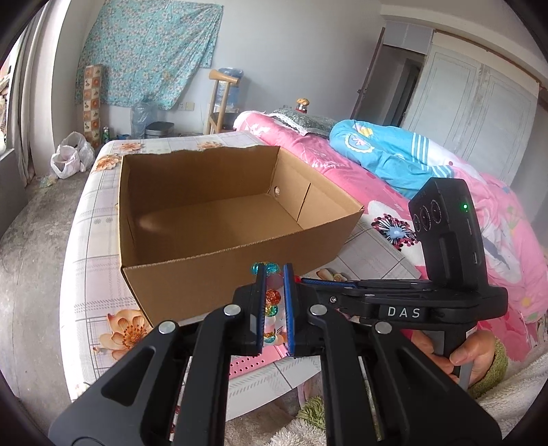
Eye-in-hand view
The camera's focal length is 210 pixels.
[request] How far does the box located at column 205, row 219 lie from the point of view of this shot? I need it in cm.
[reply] 35.1 cm.
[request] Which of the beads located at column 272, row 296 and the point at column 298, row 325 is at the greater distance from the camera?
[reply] The beads located at column 272, row 296.
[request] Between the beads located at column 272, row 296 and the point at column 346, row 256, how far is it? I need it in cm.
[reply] 28.1 cm.
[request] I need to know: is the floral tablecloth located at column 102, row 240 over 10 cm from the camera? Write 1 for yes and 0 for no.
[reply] 1
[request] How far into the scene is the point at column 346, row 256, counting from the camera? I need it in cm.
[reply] 36.4 cm.
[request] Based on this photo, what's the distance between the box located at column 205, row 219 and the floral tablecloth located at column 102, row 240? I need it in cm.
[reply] 18.5 cm.
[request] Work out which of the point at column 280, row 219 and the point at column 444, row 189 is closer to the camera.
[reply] The point at column 444, row 189.
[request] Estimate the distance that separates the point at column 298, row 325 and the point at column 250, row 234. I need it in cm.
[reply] 28.2 cm.
